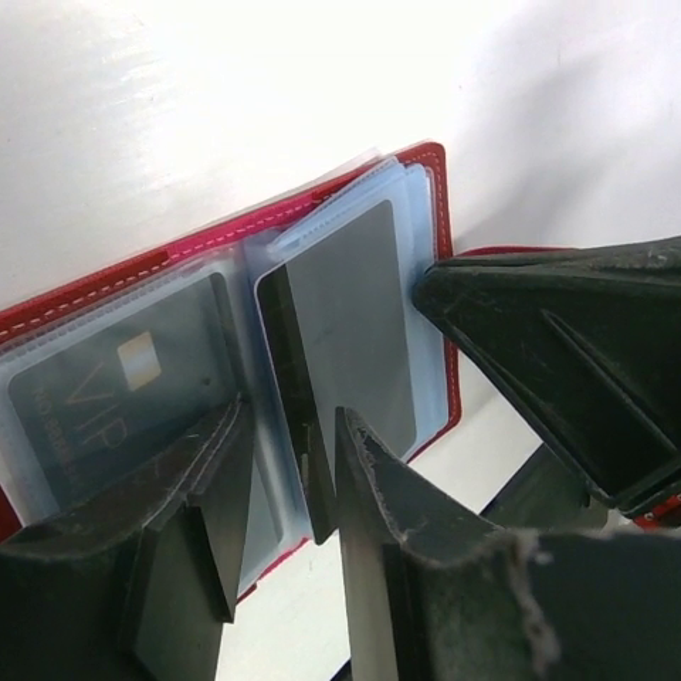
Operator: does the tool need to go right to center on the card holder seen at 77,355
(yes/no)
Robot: No
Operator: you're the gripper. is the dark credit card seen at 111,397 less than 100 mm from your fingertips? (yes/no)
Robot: Yes
